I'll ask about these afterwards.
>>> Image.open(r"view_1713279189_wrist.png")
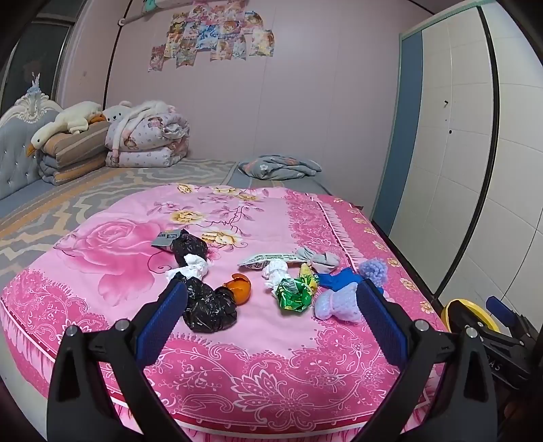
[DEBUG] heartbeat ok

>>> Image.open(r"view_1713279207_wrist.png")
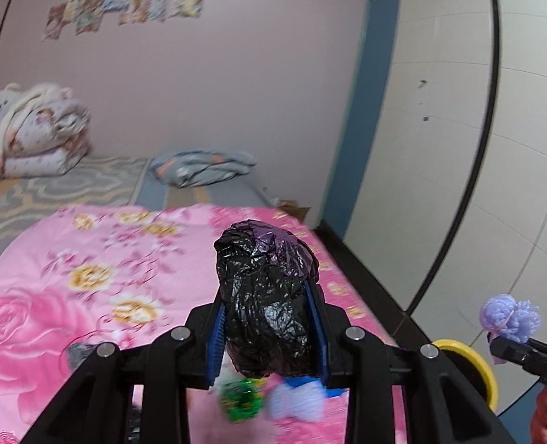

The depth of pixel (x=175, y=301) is 0.439 m.
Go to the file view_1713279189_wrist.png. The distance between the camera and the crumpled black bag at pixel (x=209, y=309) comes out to 0.239 m.
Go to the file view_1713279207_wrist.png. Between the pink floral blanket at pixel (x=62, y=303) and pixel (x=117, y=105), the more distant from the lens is pixel (x=117, y=105).
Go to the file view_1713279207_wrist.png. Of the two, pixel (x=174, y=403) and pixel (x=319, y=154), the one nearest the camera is pixel (x=174, y=403).
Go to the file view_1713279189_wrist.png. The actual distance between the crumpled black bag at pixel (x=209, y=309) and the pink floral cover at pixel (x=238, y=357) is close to 0.071 m.
